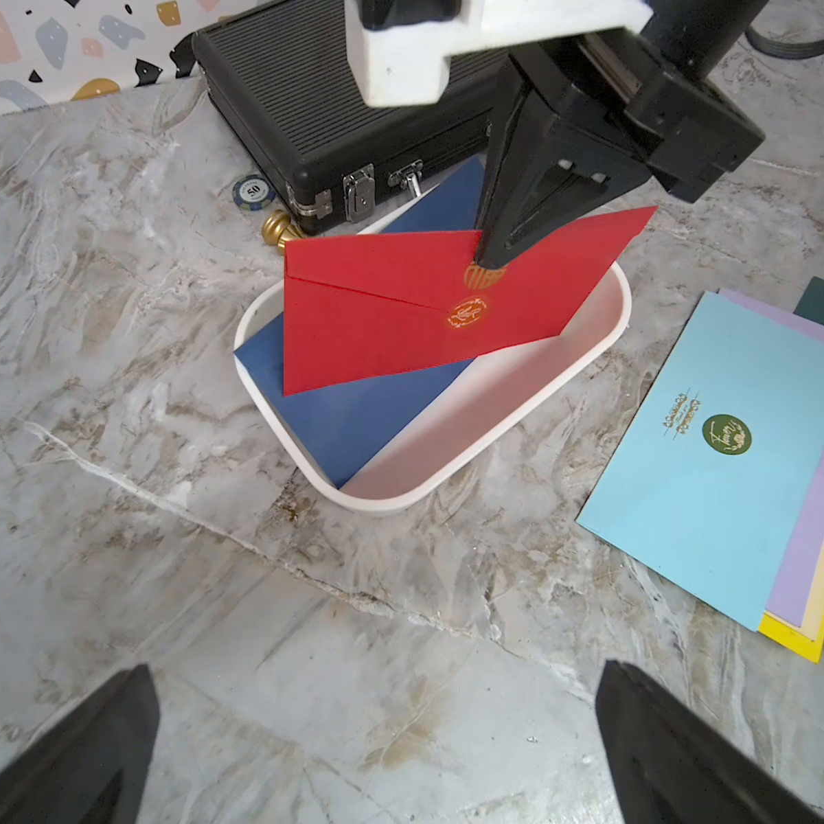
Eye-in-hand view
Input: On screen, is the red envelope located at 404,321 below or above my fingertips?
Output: The red envelope located at 404,321 appears above the fingertips in the frame.
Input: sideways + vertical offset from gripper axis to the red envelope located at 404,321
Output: Move the gripper 0.6 inches to the right and 0.9 inches up.
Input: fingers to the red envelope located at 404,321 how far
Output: I estimate 7.6 inches.
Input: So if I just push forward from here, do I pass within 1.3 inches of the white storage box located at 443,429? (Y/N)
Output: N
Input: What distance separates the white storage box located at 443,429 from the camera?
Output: The depth is 12.9 inches.
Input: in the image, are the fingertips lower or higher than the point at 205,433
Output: In the image, the fingertips appear lower than the point at 205,433.
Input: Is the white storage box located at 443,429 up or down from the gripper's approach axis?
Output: It's down in the gripper's frame.
